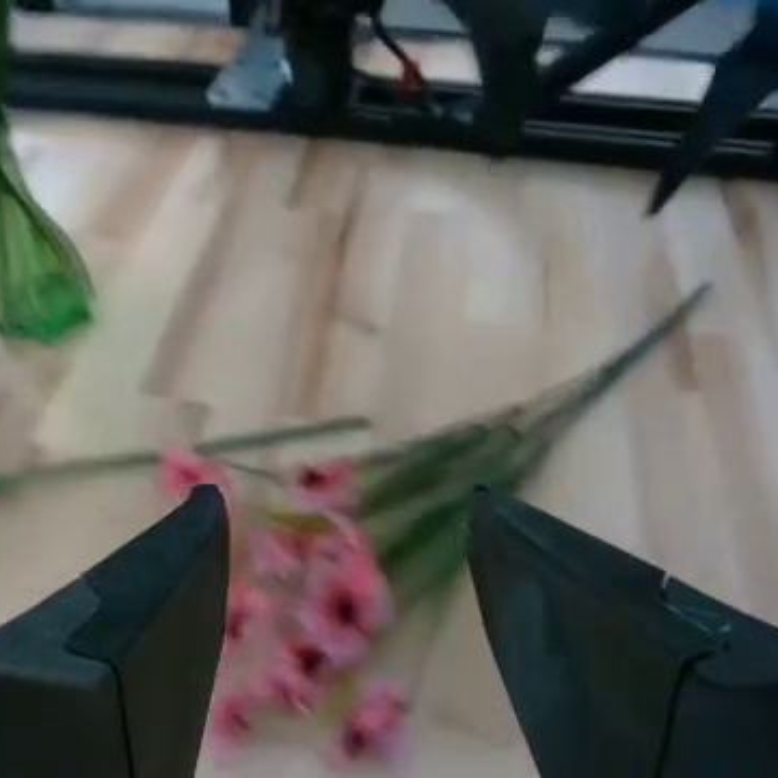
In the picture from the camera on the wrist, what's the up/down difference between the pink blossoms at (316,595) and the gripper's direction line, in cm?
11.3 down
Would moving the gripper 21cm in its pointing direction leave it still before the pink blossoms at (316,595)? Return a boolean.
False
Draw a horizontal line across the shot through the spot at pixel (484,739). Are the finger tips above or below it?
Above
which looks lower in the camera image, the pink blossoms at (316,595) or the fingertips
The pink blossoms at (316,595)
